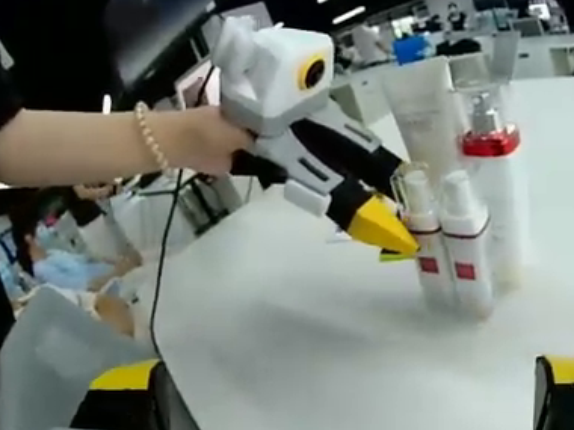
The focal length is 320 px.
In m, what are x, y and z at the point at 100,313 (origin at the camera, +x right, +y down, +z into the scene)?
(-0.521, 0.254, 0.738)

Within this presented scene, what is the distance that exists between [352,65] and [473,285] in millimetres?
4959

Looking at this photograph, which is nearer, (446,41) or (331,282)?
(331,282)

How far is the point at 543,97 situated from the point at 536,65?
5.080 ft

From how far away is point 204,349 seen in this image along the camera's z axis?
0.34 m

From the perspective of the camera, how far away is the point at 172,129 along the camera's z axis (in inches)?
10.33

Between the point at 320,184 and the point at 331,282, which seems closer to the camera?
the point at 320,184

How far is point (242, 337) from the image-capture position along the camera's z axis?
328mm

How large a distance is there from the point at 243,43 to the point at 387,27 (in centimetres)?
572.5

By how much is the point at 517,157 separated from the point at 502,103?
0.04m

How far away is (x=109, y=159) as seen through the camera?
0.27 m

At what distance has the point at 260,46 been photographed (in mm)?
187

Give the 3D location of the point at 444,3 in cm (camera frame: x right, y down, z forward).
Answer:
(249.2, -371.8, 412.9)

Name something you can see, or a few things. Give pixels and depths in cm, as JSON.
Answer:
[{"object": "white tube", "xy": [426, 130], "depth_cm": 21.1}, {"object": "red collar", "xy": [491, 144], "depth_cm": 17.0}]

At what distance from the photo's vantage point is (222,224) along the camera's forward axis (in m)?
0.71

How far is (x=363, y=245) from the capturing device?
378mm

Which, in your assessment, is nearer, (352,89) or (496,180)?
(496,180)

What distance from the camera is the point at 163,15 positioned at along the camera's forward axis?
0.66 metres
